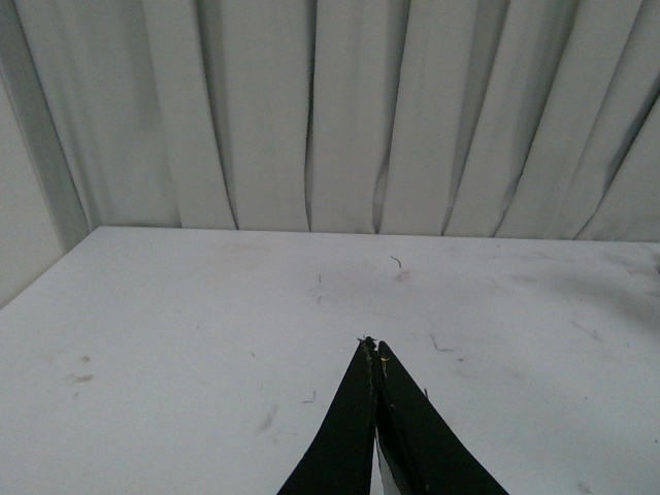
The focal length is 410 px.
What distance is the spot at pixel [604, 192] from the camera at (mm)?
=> 638
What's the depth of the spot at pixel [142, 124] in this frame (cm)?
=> 58.7
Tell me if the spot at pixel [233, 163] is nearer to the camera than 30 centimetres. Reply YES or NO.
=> NO
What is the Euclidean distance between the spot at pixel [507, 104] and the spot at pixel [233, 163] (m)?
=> 0.397
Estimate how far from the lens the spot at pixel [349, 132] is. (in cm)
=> 58.7
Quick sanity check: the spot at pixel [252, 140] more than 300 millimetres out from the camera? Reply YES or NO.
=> YES
